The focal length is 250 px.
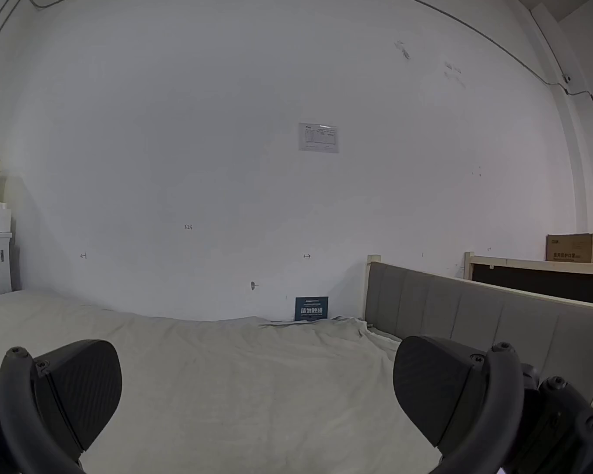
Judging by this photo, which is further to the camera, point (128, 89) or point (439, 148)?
point (439, 148)

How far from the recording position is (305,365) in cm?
75.3

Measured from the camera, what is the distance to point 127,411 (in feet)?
1.294

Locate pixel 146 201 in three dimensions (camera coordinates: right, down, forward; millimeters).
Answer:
(-776, -179, 1111)

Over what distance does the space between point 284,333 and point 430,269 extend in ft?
3.337

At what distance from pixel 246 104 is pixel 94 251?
1.189 meters

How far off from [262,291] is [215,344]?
1.374 feet

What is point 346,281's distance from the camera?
1329 millimetres

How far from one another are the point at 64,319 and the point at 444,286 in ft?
4.873

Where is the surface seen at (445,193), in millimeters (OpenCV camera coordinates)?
(1001, -265, 1464)

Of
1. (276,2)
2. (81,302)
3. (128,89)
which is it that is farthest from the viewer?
(276,2)

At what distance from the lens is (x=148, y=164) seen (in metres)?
1.106

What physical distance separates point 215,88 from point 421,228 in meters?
1.472

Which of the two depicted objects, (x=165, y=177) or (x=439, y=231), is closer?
(x=165, y=177)

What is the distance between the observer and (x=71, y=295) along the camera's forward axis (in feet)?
3.328

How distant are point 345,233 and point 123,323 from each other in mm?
1188

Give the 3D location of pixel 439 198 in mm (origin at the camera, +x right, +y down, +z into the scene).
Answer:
(948, -231, 1454)

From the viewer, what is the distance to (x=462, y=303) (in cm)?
60.1

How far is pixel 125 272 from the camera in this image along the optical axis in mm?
1093

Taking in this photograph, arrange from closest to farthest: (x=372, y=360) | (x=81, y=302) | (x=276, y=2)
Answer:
(x=372, y=360) → (x=81, y=302) → (x=276, y=2)

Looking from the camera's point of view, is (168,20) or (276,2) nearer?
(168,20)

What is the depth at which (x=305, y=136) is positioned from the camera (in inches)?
49.99

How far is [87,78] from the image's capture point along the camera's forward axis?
98.2 centimetres
